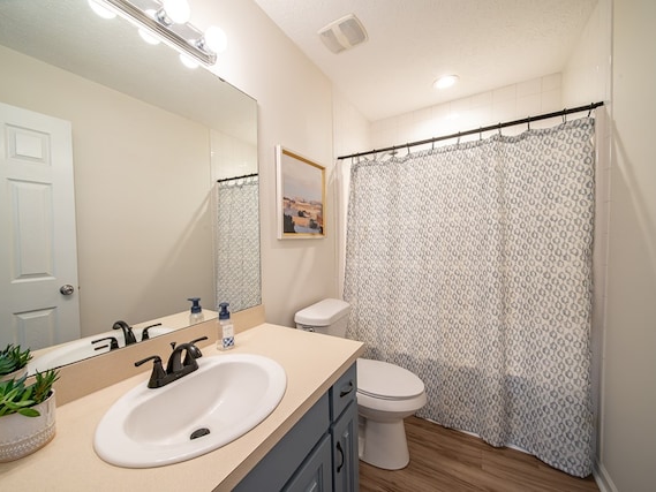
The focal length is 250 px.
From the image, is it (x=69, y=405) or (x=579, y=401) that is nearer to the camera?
(x=69, y=405)

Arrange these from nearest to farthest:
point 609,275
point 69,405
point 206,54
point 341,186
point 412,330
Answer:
1. point 69,405
2. point 206,54
3. point 609,275
4. point 412,330
5. point 341,186

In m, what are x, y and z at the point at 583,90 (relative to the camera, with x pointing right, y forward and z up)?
(1.46, 1.46, 0.89)

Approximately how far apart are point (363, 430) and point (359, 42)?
7.58ft

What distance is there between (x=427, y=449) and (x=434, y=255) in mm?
1146

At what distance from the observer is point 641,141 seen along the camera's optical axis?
99 centimetres

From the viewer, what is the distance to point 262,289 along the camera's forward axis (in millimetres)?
1284

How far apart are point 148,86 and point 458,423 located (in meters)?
2.34

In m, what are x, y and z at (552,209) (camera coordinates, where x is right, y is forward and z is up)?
(1.16, 1.32, 0.19)

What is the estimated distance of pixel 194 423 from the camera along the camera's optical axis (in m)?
0.73

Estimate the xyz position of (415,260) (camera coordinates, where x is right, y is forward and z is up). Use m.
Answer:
(0.59, 1.69, -0.10)

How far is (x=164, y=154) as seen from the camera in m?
0.87

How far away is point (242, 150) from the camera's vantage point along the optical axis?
3.80ft

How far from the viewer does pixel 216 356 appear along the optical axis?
34.5 inches

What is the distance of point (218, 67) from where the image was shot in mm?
1068

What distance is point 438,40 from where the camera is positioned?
1498 millimetres

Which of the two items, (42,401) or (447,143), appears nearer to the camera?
(42,401)

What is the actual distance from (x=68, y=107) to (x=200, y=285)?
2.16 ft

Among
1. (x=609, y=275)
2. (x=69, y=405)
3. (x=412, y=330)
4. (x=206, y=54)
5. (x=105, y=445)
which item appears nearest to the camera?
(x=105, y=445)

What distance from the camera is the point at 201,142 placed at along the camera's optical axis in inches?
38.7

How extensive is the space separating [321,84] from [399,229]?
116 cm

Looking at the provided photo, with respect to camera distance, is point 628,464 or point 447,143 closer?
point 628,464

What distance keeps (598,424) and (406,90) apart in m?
2.36
